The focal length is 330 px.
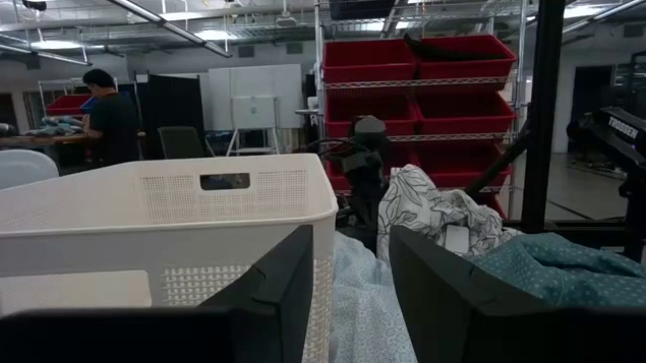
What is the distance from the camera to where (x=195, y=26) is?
477.9 centimetres

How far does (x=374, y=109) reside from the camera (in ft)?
7.968

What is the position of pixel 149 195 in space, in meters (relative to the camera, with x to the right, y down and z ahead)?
(-0.277, 0.023, 0.526)

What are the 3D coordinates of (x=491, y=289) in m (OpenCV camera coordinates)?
(0.034, 0.021, 0.065)

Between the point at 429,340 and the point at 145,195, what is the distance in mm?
540

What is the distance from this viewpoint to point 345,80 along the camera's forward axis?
2299 mm

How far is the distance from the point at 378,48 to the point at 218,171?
2.305 metres

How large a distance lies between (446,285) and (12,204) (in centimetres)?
41.6

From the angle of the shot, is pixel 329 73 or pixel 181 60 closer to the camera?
pixel 329 73

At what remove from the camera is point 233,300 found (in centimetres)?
6.0

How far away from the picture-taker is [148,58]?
502.6 cm

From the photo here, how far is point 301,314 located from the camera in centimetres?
8.0

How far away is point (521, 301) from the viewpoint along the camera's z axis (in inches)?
2.37

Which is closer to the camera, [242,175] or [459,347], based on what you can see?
[459,347]

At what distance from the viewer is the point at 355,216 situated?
63.0 cm

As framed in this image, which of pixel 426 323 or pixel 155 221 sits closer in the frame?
pixel 426 323

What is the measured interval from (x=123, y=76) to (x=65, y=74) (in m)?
0.894

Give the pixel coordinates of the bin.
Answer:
(151,222)
